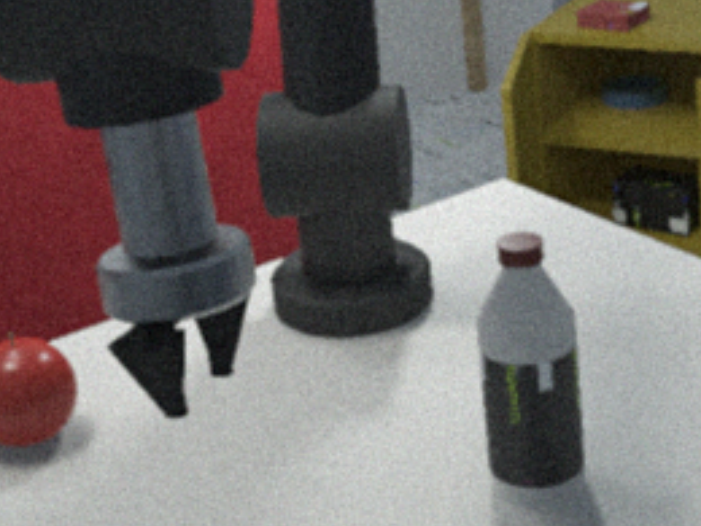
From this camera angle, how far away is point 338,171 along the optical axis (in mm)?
1276

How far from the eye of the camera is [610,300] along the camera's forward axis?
52.51 inches

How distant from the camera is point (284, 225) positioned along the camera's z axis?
189.5 cm

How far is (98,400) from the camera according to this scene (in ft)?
4.177

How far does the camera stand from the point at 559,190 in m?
2.520

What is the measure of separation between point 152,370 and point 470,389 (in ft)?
1.558

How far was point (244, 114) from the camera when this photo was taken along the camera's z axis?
5.965ft

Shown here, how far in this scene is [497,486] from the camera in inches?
42.66

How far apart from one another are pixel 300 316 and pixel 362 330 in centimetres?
5.3

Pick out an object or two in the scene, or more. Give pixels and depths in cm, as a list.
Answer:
- bottle (529, 381): 103.2 cm

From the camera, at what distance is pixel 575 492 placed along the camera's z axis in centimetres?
107.6

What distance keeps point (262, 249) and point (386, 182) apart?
628 millimetres

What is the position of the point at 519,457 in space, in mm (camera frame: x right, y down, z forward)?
(111, 127, 1058)

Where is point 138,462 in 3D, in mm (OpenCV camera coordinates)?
(-154, 144, 1180)
